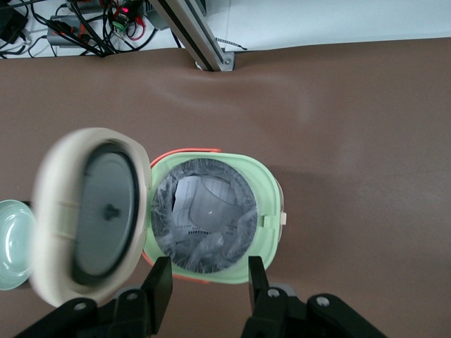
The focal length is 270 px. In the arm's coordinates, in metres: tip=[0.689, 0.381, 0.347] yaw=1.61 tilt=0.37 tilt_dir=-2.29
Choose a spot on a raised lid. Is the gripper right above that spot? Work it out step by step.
Raised lid: at (88, 215)
Going straight down, the gripper lands at: (248, 238)
Offset right in the picture ≈ -0.096 m
Offset up in the picture ≈ 0.027 m
Picture right, in the arm's axes = (cos(yaw), sin(yaw)) = (cos(1.61), sin(1.61)) = (-0.039, 0.999)
Picture up, in the arm's axes = (-sin(yaw), cos(yaw)) = (-0.999, -0.039)
Move = offset right · picture right + offset up · picture up = -0.096 · (-0.039, 0.999) + 0.027 · (-0.999, -0.039) = (-0.023, -0.097) m
New position = tip + move = (0.689, 0.381) + (-0.023, -0.097) = (0.666, 0.284) m
Length of the move = √((-0.023)² + (-0.097)²) = 0.100 m
Lined up (within 0.02 m)? 0.100 ≥ 0.02, so no
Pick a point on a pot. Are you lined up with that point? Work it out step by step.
Pot: at (205, 219)
Going straight down, the gripper lands at: (248, 238)
Offset right in the picture ≈ -0.040 m
Offset up in the picture ≈ 0.019 m
Picture right, in the arm's axes = (cos(yaw), sin(yaw)) = (cos(1.61), sin(1.61)) = (-0.039, 0.999)
Picture up, in the arm's axes = (-sin(yaw), cos(yaw)) = (-0.999, -0.039)
Move = offset right · picture right + offset up · picture up = -0.040 · (-0.039, 0.999) + 0.019 · (-0.999, -0.039) = (-0.017, -0.041) m
New position = tip + move = (0.689, 0.381) + (-0.017, -0.041) = (0.672, 0.340) m
Length of the move = √((-0.017)² + (-0.041)²) = 0.044 m
Lined up (within 0.02 m)? 0.044 ≥ 0.02, so no
